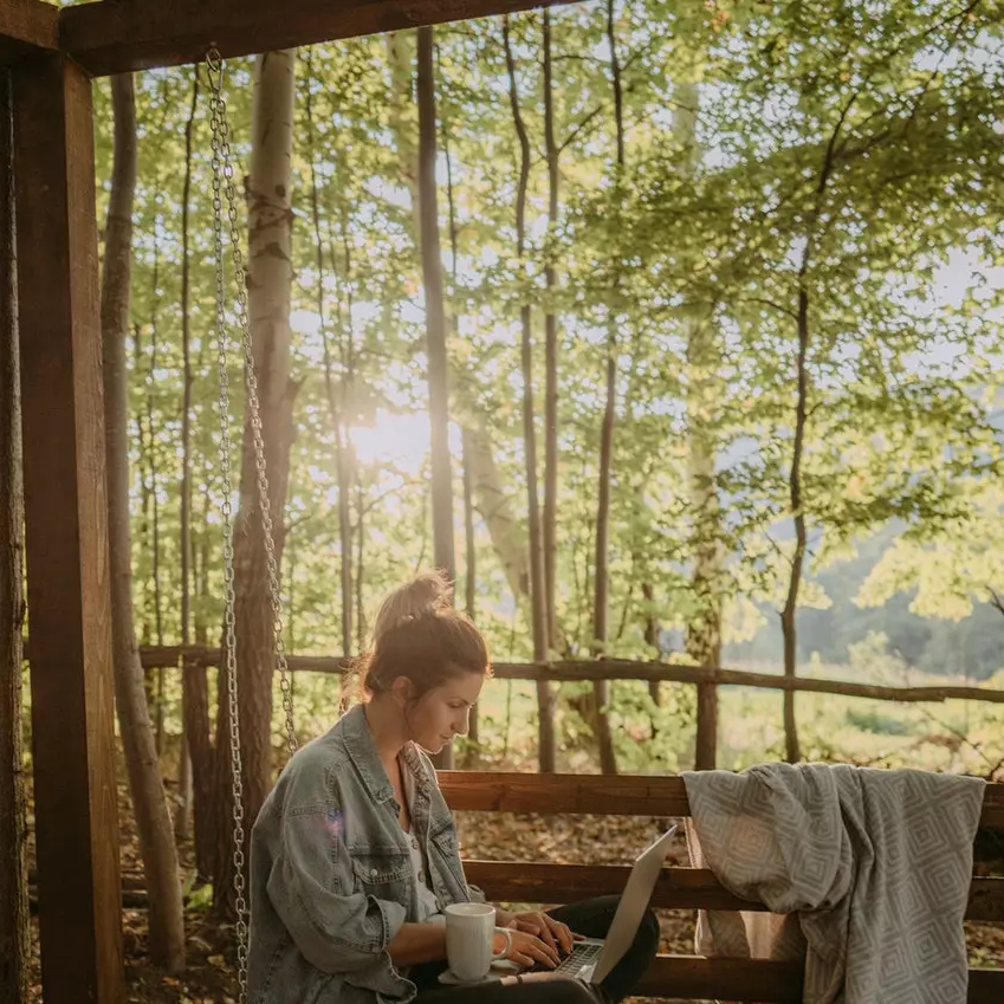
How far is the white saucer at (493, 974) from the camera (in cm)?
276.2
